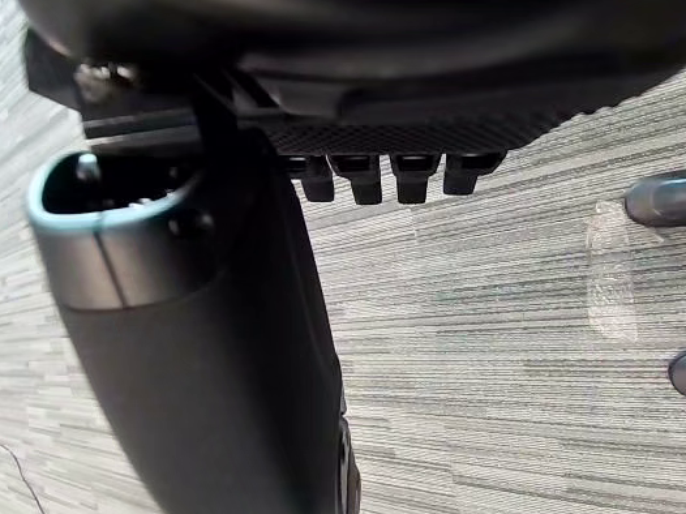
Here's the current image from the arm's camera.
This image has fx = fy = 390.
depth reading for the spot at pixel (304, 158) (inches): 4
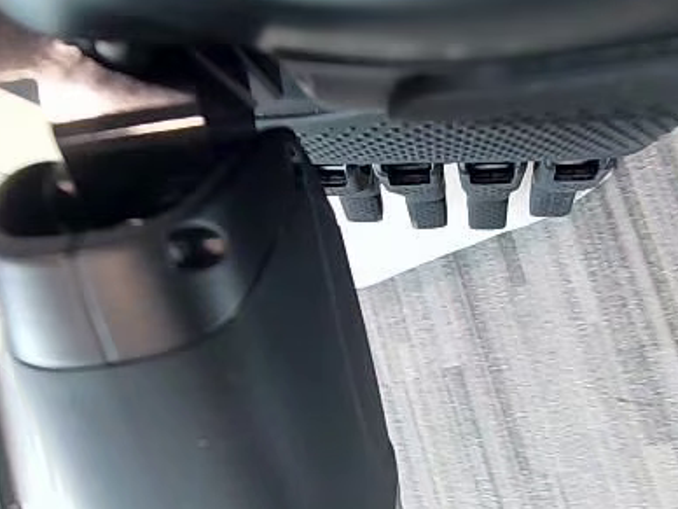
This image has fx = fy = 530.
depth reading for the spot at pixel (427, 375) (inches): 30
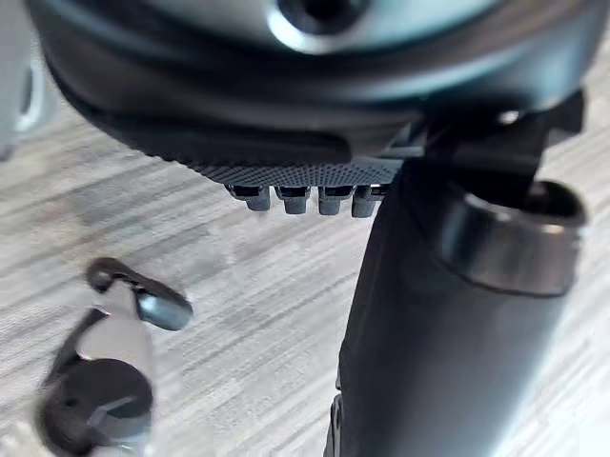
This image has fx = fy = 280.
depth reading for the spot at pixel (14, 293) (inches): 19
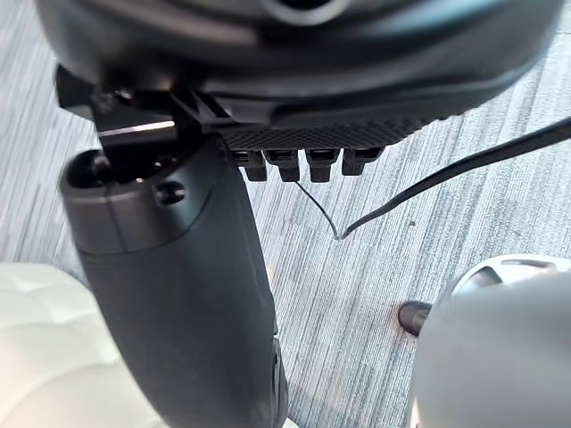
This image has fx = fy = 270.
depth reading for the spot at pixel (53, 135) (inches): 34
